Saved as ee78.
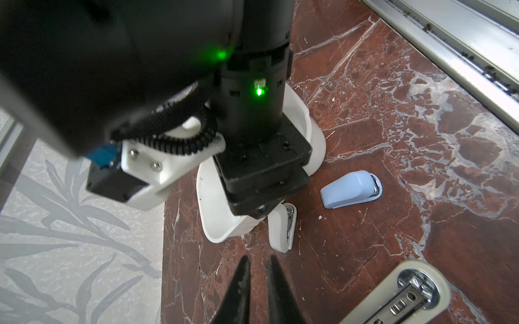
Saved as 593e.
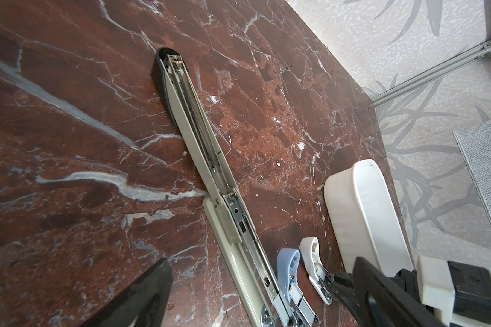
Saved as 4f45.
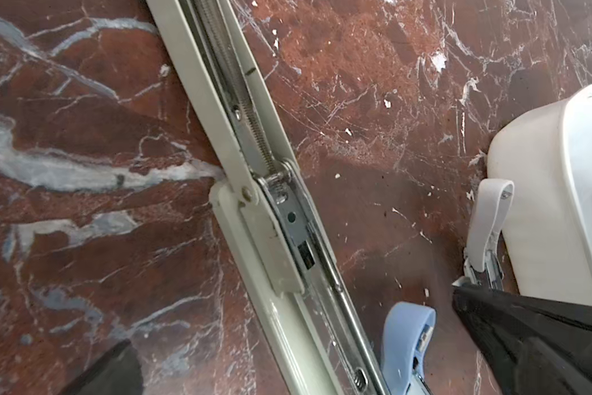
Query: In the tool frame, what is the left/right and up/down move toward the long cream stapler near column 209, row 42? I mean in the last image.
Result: 4.2 cm to the left, 5.6 cm up
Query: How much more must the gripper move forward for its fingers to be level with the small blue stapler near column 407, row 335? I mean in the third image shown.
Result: About 5.2 cm
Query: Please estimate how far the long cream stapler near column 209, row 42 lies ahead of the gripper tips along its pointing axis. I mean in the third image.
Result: About 8.0 cm
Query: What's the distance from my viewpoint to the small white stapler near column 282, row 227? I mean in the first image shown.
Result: About 24.1 cm
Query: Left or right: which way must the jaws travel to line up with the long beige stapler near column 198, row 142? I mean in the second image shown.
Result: Left
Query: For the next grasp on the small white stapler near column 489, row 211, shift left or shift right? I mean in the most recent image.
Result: Right
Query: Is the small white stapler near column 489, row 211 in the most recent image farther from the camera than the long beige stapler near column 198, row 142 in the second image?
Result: Yes
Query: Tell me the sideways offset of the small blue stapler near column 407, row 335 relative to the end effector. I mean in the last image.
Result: 3.6 cm to the right
